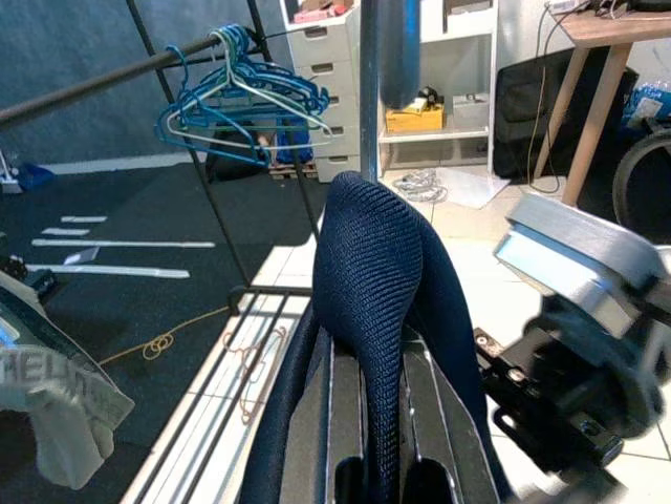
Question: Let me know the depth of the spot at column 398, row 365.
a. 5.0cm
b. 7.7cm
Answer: b.

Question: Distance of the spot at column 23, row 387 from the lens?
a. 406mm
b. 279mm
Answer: a.

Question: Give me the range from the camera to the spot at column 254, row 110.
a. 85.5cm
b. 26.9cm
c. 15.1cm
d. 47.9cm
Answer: a.

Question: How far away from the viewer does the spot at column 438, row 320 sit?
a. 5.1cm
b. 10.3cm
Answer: b.

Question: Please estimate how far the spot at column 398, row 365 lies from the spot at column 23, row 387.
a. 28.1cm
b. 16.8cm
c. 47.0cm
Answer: c.

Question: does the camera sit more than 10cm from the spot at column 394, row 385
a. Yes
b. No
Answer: b.

